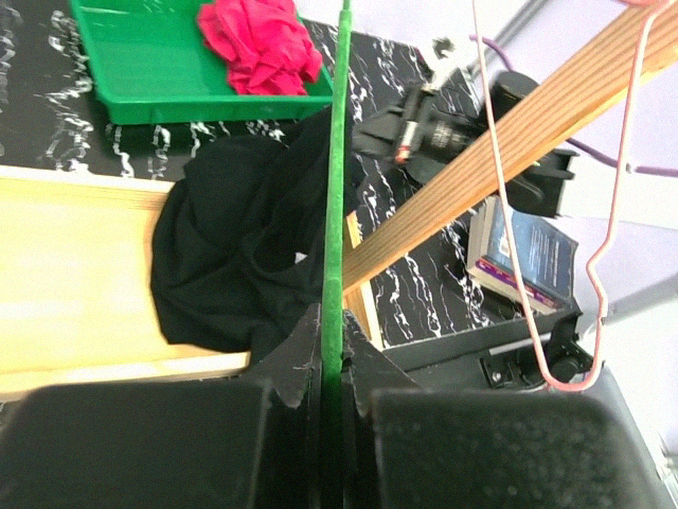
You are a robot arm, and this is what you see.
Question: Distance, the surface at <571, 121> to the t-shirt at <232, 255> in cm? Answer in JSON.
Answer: {"estimate_cm": 38.6}

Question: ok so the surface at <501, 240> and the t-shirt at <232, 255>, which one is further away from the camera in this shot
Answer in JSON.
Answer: {"estimate": "surface at <501, 240>"}

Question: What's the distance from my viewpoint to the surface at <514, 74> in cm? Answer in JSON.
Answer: {"estimate_cm": 44.9}

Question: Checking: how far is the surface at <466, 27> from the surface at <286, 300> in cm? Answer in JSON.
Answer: {"estimate_cm": 89.6}

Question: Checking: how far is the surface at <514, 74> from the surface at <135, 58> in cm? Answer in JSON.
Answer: {"estimate_cm": 54.8}

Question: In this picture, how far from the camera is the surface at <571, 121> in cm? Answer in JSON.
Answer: {"estimate_cm": 30.0}

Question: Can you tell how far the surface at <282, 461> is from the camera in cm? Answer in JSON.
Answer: {"estimate_cm": 4.2}

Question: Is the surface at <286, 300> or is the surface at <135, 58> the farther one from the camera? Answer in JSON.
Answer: {"estimate": "surface at <135, 58>"}

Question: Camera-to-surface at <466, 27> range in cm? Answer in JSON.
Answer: {"estimate_cm": 101.8}

